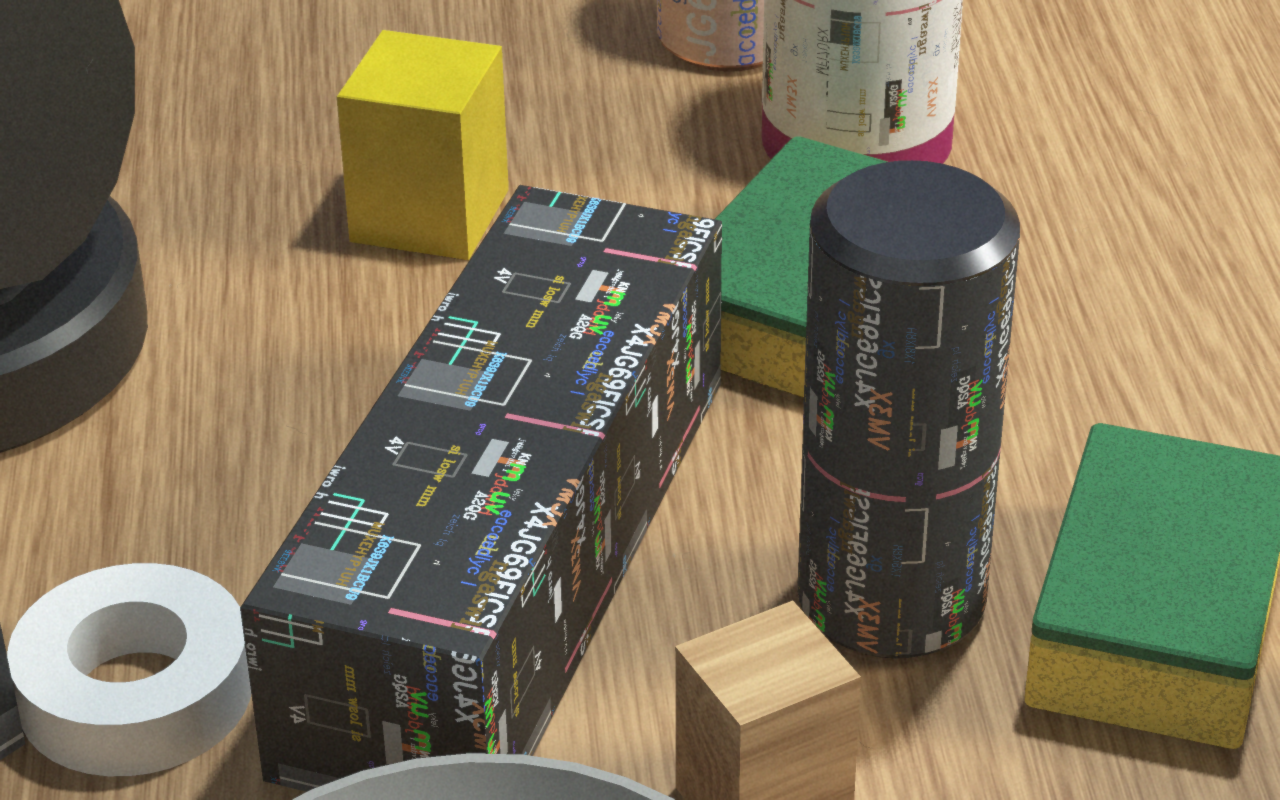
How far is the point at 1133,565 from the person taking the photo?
2.436 ft

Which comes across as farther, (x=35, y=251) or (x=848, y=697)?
(x=35, y=251)

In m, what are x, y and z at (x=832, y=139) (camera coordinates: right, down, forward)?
(0.065, -0.088, 0.934)

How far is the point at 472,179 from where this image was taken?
903 millimetres

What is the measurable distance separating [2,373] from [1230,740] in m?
0.368

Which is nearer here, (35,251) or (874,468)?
(874,468)

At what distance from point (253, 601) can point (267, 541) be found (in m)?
0.115

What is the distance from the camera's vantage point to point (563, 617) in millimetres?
735

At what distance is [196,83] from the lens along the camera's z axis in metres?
1.004

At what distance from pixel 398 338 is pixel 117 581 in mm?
153

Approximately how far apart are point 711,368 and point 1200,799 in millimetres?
209

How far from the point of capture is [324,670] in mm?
692

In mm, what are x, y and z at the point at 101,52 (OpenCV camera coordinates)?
(-160, -103, 820)

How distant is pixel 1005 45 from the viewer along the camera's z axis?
1020 millimetres

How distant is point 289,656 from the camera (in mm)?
693

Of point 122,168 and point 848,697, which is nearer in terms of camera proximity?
point 848,697

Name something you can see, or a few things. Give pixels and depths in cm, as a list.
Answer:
- can (904, 404): 70.2 cm

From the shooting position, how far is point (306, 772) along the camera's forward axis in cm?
71.8
